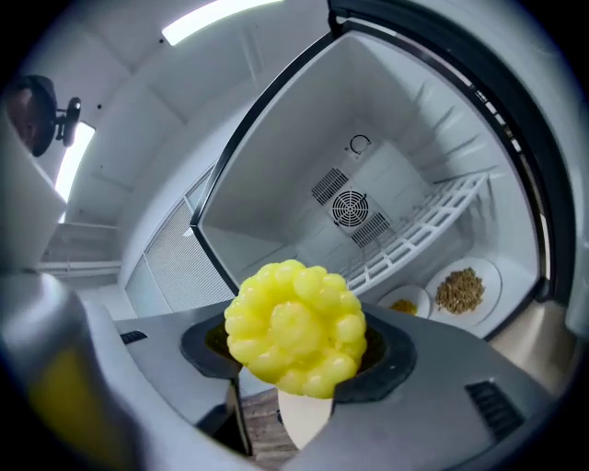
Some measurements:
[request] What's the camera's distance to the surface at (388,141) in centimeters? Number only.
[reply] 23.0
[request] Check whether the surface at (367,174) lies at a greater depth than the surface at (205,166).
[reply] No
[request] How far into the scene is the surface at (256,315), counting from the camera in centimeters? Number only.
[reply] 7.2
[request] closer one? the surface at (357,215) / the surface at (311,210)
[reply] surface at (357,215)
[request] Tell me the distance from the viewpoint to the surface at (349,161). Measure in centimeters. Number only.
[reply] 28.6
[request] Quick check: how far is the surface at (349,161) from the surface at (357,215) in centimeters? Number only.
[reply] 12.6
